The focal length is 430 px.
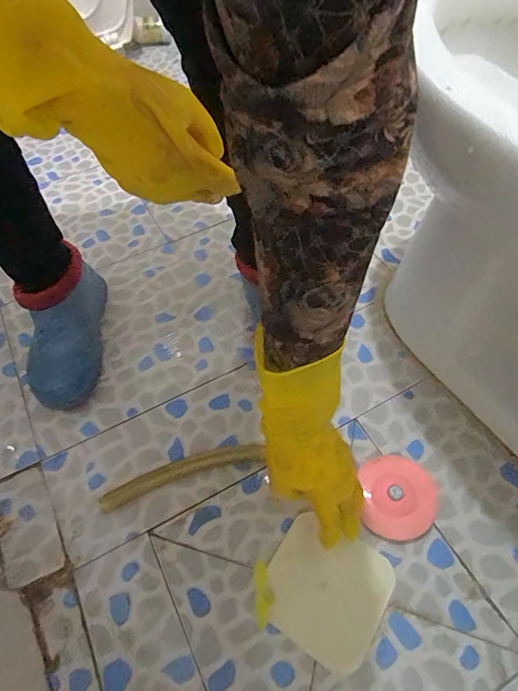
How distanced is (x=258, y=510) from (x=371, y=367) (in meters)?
0.254

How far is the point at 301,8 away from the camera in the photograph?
0.161 meters

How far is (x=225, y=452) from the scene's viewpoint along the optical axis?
0.552 metres

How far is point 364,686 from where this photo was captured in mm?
420

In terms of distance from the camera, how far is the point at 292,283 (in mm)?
283

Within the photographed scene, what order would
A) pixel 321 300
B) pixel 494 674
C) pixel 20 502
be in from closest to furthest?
pixel 321 300
pixel 494 674
pixel 20 502

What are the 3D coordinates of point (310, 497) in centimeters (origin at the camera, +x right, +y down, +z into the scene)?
(4.8, 14.2, 40.7)

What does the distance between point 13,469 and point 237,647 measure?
0.345 m

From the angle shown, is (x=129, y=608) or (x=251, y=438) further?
(x=251, y=438)

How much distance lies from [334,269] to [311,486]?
0.721ft

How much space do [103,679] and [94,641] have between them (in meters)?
0.035

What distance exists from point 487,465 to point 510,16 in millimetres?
521

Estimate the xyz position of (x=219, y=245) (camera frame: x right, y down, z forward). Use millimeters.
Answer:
(-70, -176, 764)

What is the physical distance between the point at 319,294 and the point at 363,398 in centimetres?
34.2

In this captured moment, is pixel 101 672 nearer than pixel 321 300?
No

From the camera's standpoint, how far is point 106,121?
0.935ft

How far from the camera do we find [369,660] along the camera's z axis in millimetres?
433

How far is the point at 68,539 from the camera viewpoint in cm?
50.5

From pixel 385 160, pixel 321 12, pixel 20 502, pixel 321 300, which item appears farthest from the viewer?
pixel 20 502

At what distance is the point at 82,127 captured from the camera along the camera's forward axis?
0.295 meters

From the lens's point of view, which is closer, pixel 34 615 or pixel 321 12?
pixel 321 12

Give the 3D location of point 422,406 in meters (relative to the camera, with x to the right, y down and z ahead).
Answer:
(0.219, 0.082, 0.583)

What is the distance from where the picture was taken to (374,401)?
23.24 inches
